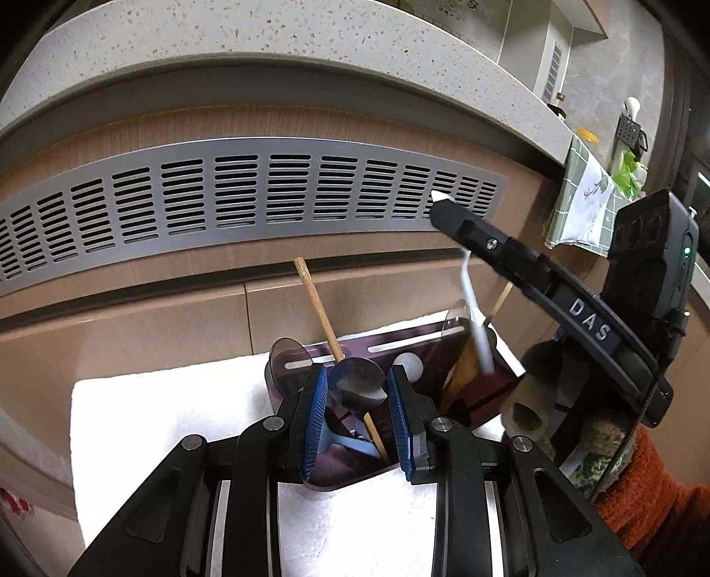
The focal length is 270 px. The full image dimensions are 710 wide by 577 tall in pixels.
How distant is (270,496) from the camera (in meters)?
0.05

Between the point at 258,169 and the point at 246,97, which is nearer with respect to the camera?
the point at 246,97

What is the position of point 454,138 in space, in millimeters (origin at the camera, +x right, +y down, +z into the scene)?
(90, -147, 206)

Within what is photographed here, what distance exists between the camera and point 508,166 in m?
0.26

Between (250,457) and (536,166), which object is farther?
(536,166)

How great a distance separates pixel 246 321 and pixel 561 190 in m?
0.43

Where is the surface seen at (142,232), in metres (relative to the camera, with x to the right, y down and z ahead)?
(-0.148, -0.047, 0.143)

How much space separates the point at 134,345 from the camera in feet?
0.65

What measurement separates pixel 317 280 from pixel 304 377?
0.14m

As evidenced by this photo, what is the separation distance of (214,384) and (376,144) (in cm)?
26.6

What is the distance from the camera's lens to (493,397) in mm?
195

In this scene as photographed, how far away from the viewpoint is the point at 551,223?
311mm

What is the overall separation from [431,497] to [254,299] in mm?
252

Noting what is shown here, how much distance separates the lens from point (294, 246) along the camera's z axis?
216mm

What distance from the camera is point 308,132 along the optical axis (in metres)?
0.16

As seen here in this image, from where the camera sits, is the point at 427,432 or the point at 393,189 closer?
the point at 427,432

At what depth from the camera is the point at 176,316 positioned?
0.21 meters
